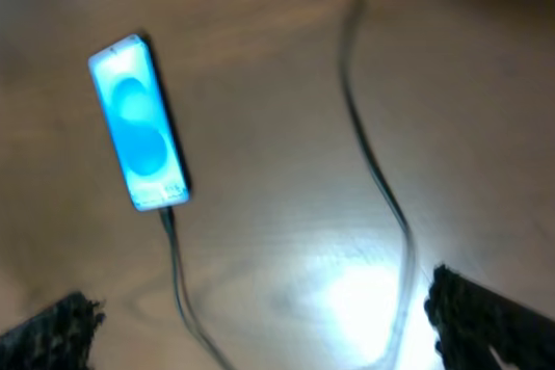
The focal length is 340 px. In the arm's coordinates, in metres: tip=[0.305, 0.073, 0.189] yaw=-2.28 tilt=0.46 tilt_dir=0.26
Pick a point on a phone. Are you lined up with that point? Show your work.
Phone: at (122, 68)
Where the gripper would land: (340, 190)
Gap right in the image ≈ -0.205 m
Gap up in the image ≈ 0.105 m
Image right, in the arm's axes = (cos(yaw), sin(yaw)) = (cos(-2.28), sin(-2.28)) = (-0.651, -0.759)
Image up, in the arm's axes = (-sin(yaw), cos(yaw)) = (0.759, -0.651)
Move = gap right × image right + gap up × image up = -0.205 × (-0.651, -0.759) + 0.105 × (0.759, -0.651) = (0.213, 0.087) m
Goal = tip + move = (0.305, 0.073) + (0.213, 0.087) = (0.518, 0.160) m
Distance to move = √(0.213² + 0.087²) = 0.230 m
Lined up (within 0.02 m)? 0.230 ≥ 0.02, so no
